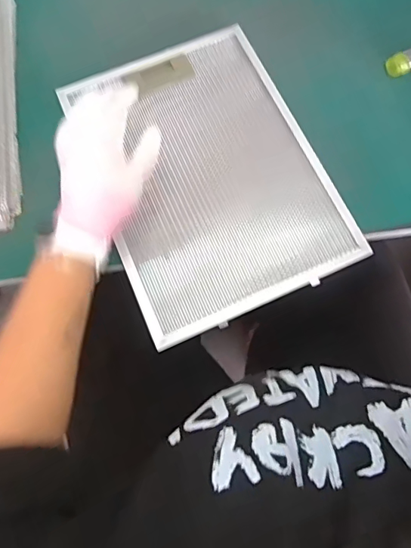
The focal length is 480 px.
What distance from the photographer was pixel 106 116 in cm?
45.8

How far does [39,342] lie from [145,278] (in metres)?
0.146

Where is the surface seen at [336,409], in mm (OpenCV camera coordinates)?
(89, 89, 353)

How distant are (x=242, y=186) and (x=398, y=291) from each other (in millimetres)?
293

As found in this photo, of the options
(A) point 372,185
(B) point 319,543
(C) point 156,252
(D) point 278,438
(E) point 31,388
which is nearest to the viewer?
(B) point 319,543

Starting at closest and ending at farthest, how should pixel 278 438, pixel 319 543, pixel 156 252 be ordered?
pixel 319 543 → pixel 278 438 → pixel 156 252

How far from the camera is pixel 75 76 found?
0.698 m

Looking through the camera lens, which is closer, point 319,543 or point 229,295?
point 319,543

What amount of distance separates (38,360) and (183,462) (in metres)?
0.160

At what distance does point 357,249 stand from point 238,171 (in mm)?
161

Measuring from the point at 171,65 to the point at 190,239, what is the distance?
23.1 centimetres

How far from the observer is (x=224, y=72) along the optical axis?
578mm

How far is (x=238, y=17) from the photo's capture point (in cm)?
66.3

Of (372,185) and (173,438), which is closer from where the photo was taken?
(173,438)

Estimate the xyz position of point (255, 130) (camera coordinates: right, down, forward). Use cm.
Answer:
(6.2, -17.9, 56.8)

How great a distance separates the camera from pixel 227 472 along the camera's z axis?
0.304 metres

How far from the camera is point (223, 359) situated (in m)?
1.142

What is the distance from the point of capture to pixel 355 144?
65.8 cm

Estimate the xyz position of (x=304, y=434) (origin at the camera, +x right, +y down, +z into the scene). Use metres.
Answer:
(0.064, 0.101, 0.336)

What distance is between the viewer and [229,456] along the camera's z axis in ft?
1.024

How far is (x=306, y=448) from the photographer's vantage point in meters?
0.330

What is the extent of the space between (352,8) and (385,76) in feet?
0.387

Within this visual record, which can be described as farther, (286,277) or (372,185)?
(372,185)
